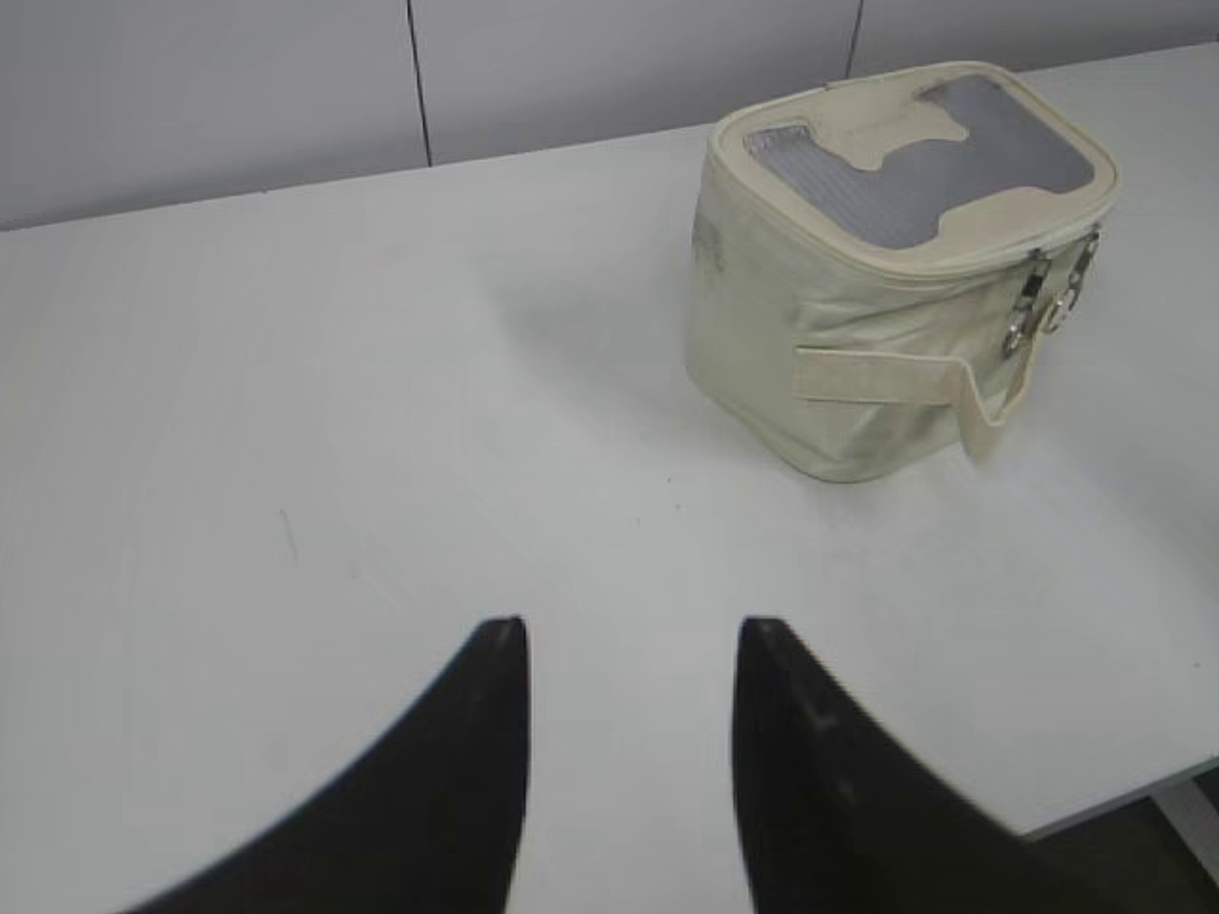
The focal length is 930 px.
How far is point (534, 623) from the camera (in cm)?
41.5
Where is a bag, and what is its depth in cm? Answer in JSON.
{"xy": [896, 286], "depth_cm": 38.1}
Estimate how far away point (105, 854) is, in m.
0.346
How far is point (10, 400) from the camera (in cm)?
50.7
